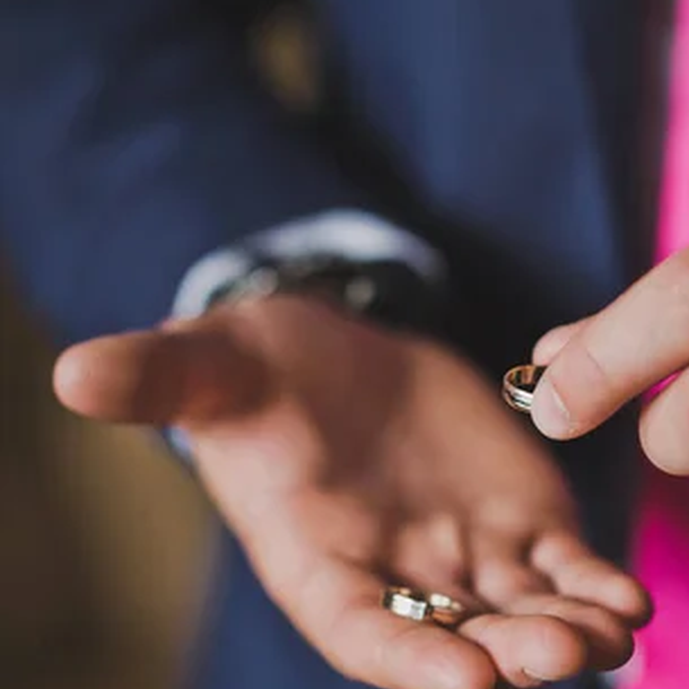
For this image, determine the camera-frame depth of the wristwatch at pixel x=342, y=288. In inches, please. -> About 24.6 inches.
